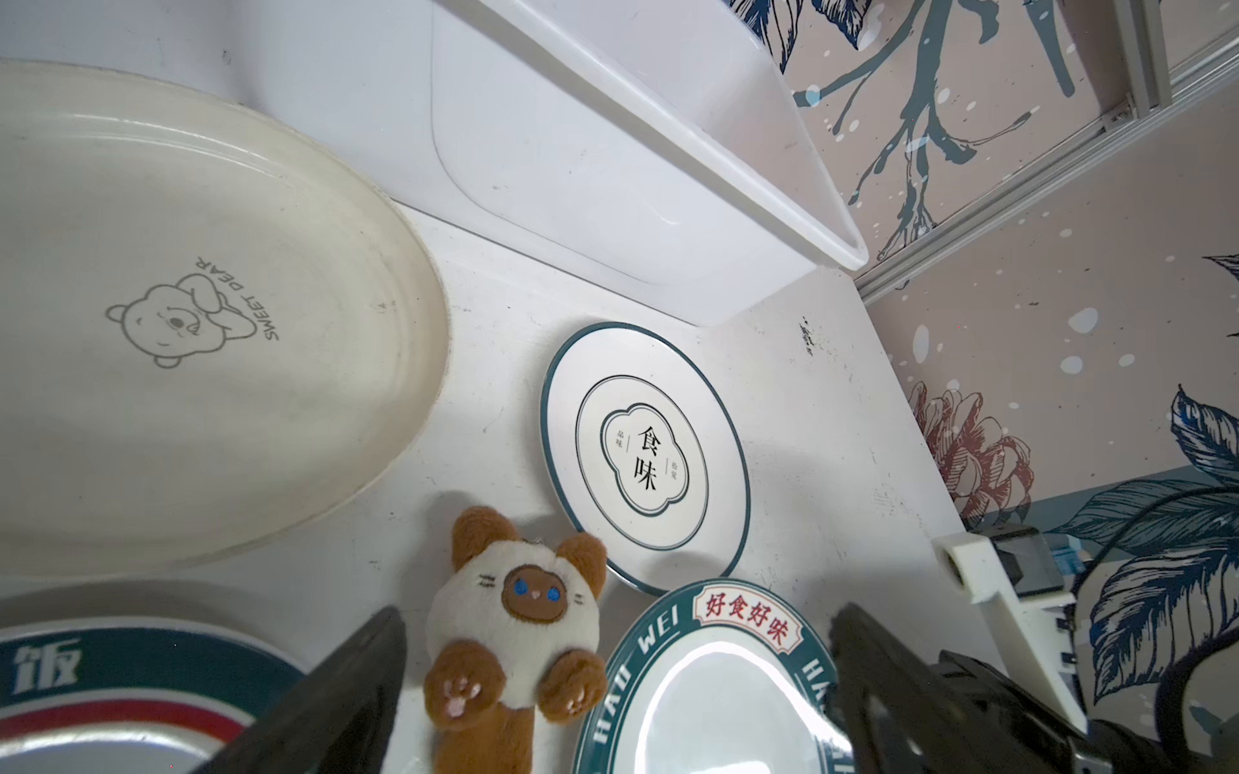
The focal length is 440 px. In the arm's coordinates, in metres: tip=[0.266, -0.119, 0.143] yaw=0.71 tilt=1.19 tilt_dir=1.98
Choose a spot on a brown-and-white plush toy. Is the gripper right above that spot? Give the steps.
Brown-and-white plush toy: pixel (513, 623)
Spot straight below the gripper: (451, 665)
Offset right in the picture ≈ 0.022 m
Offset up in the picture ≈ 0.014 m
Picture right, in the arm's axes = (cos(yaw), sin(yaw)) = (cos(0.71), sin(0.71)) = (0.758, 0.652)
Picture up, in the arm's axes = (-sin(yaw), cos(yaw)) = (-0.652, 0.758)
Move = offset right × picture right + offset up × picture up = 0.022 × (0.758, 0.652) + 0.014 × (-0.652, 0.758) = (0.008, 0.025) m
Goal = tip + move = (0.266, -0.119) + (0.008, 0.025) = (0.274, -0.094) m
Length of the move = √(0.008² + 0.025²) = 0.026 m
Lined up (within 0.02 m)? 0.026 ≥ 0.02, so no
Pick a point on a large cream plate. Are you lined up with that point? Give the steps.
Large cream plate: pixel (201, 315)
Spot straight below the gripper: (451, 665)
Offset right in the picture ≈ -0.122 m
Offset up in the picture ≈ 0.114 m
Picture right, in the arm's axes = (cos(yaw), sin(yaw)) = (cos(0.71), sin(0.71)) = (0.758, 0.652)
Picture up, in the arm's axes = (-sin(yaw), cos(yaw)) = (-0.652, 0.758)
Move = offset right × picture right + offset up × picture up = -0.122 × (0.758, 0.652) + 0.114 × (-0.652, 0.758) = (-0.167, 0.007) m
Goal = tip + move = (0.266, -0.119) + (-0.167, 0.007) = (0.099, -0.112) m
Length of the move = √((-0.167)² + 0.007²) = 0.167 m
Lined up (within 0.02 m)? 0.167 ≥ 0.02, so no
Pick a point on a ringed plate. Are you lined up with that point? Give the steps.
Ringed plate: pixel (644, 458)
Spot straight below the gripper: (451, 665)
Offset right in the picture ≈ 0.122 m
Offset up in the picture ≈ 0.122 m
Picture right, in the arm's axes = (cos(yaw), sin(yaw)) = (cos(0.71), sin(0.71)) = (0.758, 0.652)
Picture up, in the arm's axes = (-sin(yaw), cos(yaw)) = (-0.652, 0.758)
Move = offset right × picture right + offset up × picture up = 0.122 × (0.758, 0.652) + 0.122 × (-0.652, 0.758) = (0.013, 0.172) m
Goal = tip + move = (0.266, -0.119) + (0.013, 0.172) = (0.279, 0.053) m
Length of the move = √(0.013² + 0.172²) = 0.172 m
Lined up (within 0.02 m)? 0.172 ≥ 0.02, so no
